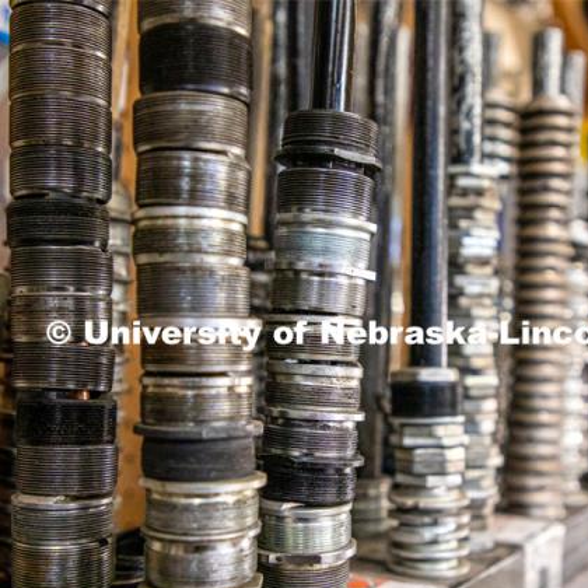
How wide should I open the fingers to get around the stacked metal washer @ (542, 289) (inches)? Answer in JSON. Answer: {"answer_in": 1.1}
Tell me how far into the scene the ribbed black part @ (195, 59) sits, measured from the camera. I need it in inches. Answer in JSON. Answer: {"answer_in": 18.8}
Guess how far the stacked metal washer @ (542, 289) is from the lens. I need it in inches. Answer in JSON. Answer: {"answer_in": 31.3}
The black rubber ring @ (199, 459) and the ribbed black part @ (195, 59): distance (inches)? Answer in JSON. Answer: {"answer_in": 5.0}
Can u tell how long the ribbed black part @ (195, 59) is
I need it in inches. Answer in JSON. Answer: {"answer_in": 1.4}
What's the physical length of the stacked metal washer @ (542, 289) (inches)? Answer in JSON. Answer: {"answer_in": 10.3}
If you measured the black rubber ring @ (199, 459) with a tape, what would you get along its longest side (inches)? Answer in JSON. Answer: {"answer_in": 1.4}
